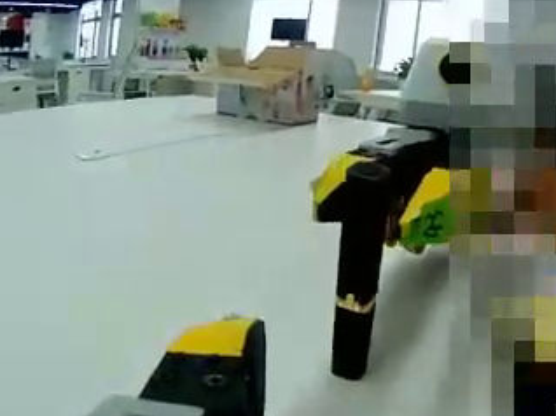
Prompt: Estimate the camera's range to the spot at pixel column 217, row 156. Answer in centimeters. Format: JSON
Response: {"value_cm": 53.5}

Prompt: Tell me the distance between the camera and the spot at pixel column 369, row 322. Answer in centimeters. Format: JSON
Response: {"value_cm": 14.6}

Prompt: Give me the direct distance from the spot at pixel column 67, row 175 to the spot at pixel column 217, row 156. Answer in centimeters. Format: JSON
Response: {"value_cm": 22.4}

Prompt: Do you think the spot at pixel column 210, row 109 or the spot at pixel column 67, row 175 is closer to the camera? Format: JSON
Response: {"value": "spot at pixel column 67, row 175"}

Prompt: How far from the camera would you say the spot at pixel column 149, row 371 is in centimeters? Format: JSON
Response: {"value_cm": 15.9}

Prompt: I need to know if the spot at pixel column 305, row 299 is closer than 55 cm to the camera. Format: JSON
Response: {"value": true}

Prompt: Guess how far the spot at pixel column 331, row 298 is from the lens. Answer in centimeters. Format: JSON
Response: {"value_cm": 22.4}

